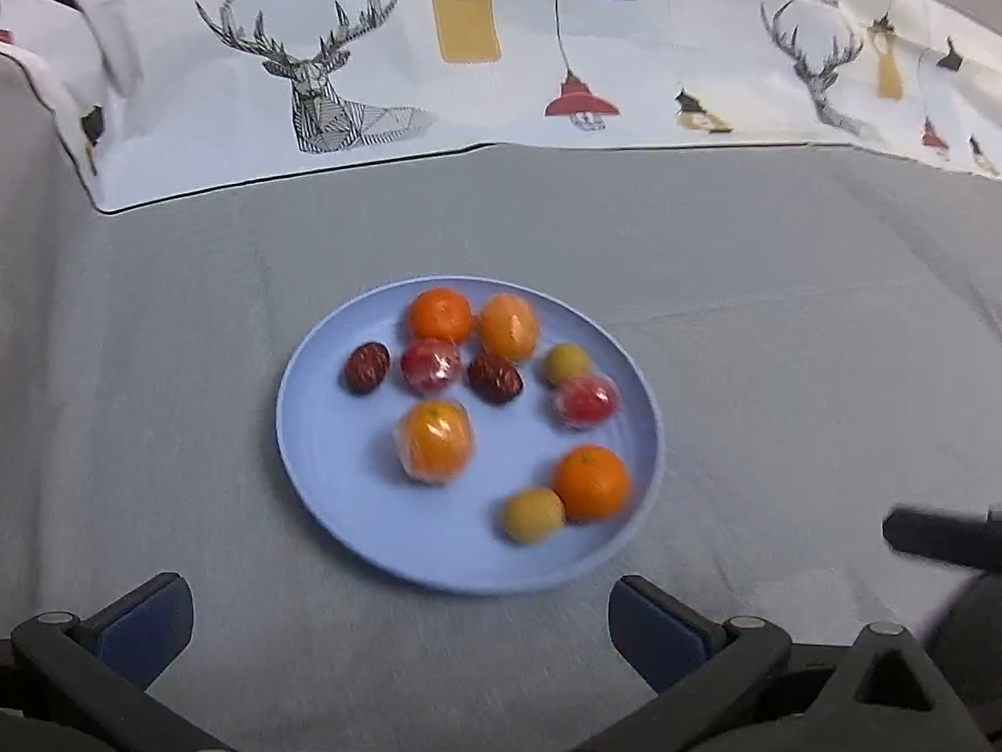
the grey cloth located at <853, 333> depth from viewpoint	0.40 m
the yellow-green fruit located at <532, 517> span across	0.03 m
camera range to the blue plate	0.30 m
